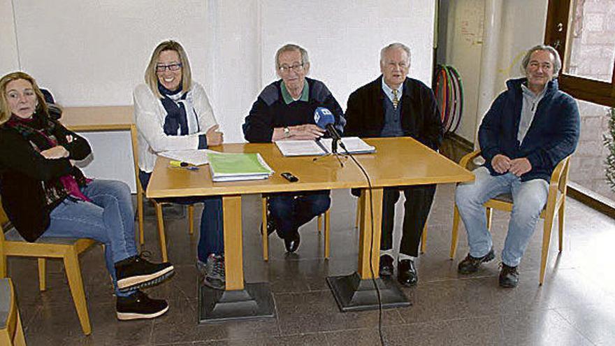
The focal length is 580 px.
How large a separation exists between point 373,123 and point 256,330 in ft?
4.38

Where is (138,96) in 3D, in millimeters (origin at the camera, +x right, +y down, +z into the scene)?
(-877, -396, 3018)

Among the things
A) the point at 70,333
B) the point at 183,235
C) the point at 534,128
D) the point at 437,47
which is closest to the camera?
the point at 70,333

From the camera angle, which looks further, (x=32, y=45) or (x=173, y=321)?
(x=32, y=45)

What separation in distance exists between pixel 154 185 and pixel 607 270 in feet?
8.36

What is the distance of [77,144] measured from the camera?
9.37 feet

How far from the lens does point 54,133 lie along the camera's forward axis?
9.18 ft

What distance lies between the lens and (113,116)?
13.1 ft

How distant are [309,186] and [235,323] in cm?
83

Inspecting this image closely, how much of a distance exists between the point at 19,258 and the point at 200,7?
2.18 m

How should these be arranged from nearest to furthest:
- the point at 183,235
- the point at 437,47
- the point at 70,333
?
1. the point at 70,333
2. the point at 183,235
3. the point at 437,47

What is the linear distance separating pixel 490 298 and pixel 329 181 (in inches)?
47.4

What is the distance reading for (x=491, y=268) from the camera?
329 centimetres

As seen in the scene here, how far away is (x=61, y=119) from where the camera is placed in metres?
3.91

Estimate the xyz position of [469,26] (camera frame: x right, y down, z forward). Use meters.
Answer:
(1.75, -1.57, 6.25)

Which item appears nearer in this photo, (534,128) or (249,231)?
(534,128)

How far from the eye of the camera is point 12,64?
4.21 m

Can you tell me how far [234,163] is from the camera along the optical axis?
99.1 inches

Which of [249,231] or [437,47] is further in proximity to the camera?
[437,47]

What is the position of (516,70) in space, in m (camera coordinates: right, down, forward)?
(1.92, -0.95, 5.35)

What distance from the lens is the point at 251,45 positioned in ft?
15.2

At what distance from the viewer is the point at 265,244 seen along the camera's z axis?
11.1ft

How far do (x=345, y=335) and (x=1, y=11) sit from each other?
3.33 m
